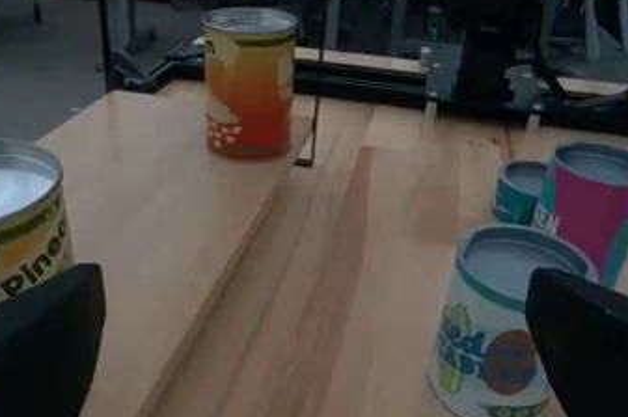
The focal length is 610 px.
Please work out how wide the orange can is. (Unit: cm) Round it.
roughly 6 cm
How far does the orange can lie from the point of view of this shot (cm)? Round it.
roughly 43 cm
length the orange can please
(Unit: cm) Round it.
roughly 11 cm
